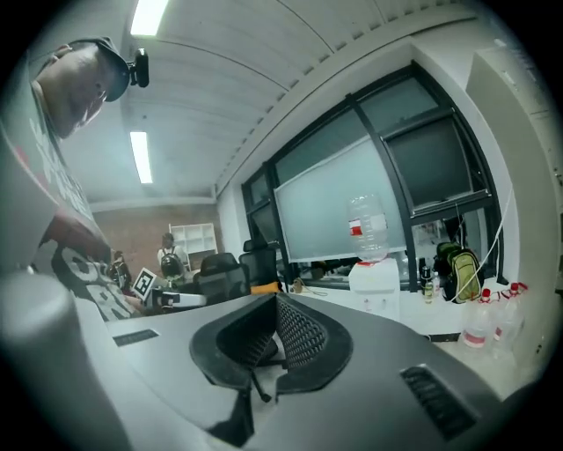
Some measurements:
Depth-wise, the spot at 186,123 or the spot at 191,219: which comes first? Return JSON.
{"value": "spot at 186,123"}
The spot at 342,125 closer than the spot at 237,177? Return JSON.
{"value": true}
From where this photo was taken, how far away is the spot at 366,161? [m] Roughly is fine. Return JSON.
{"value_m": 1.2}
